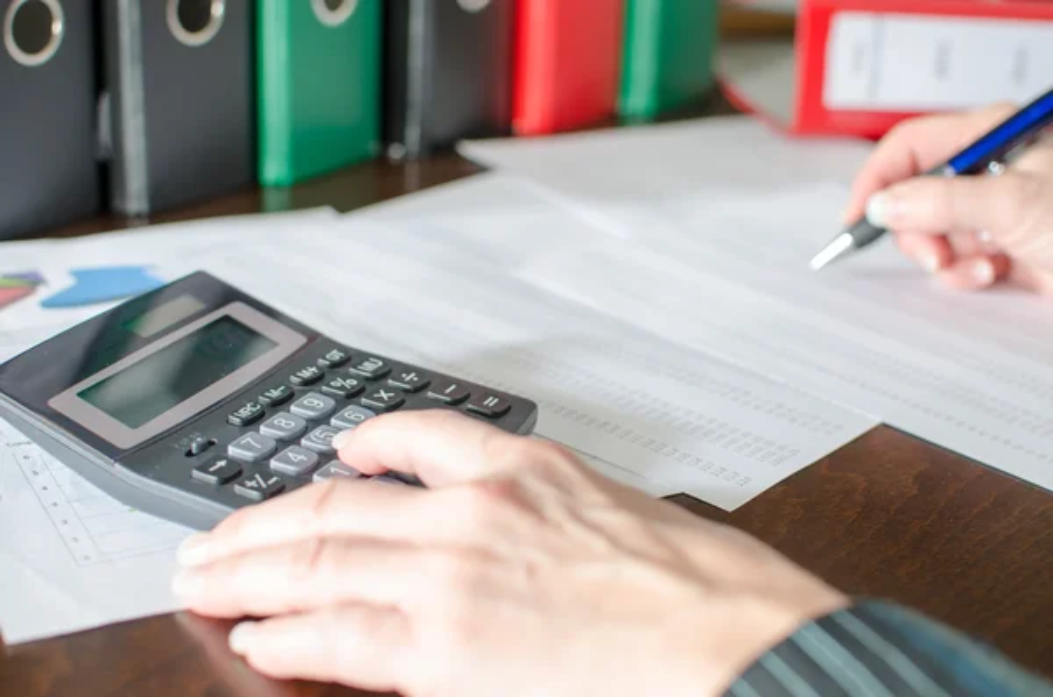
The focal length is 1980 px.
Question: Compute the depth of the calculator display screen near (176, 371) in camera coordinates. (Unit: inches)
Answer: 28.9 in

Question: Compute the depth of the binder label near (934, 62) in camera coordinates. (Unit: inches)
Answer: 44.1 in

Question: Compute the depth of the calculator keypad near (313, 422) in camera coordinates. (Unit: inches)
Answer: 28.3 in

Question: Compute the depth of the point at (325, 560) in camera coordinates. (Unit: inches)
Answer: 24.5 in

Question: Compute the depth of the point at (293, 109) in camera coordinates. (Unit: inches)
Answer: 39.4 in

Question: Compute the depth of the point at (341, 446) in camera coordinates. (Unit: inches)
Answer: 27.2 in

